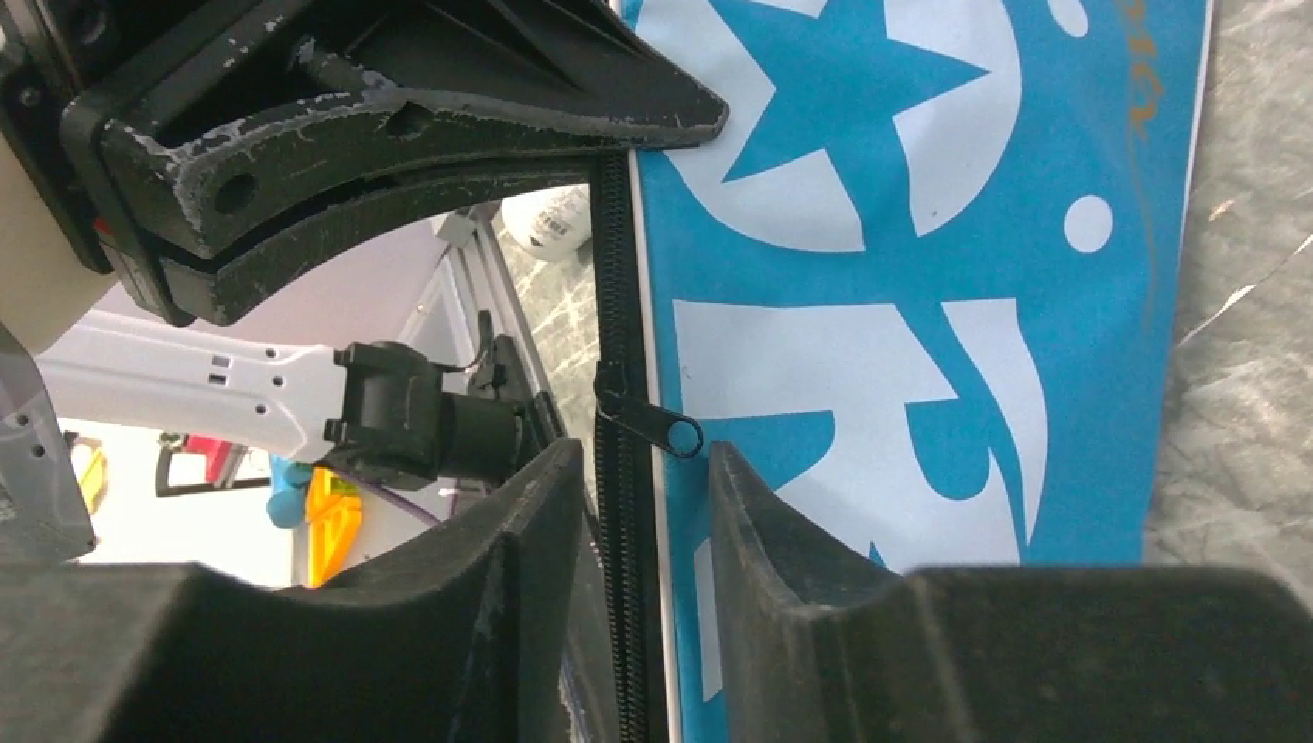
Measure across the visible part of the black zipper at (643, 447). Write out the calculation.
Real size ≈ 2.4 cm
Endpoints: (595, 448), (700, 446)
Apparent size = √((700 − 595)² + (448 − 446)²) = 105 px
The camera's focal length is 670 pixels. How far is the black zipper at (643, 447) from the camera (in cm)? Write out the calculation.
Distance = focal length × real size / apparent size = 670 × 2.4 / 105 = 15.3 cm
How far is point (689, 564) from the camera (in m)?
0.14
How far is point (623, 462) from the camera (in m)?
0.14
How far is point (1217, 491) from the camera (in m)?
0.21
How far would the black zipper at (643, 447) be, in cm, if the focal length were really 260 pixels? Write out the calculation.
Distance = focal length × real size / apparent size = 260 × 2.4 / 105 = 5.9 cm
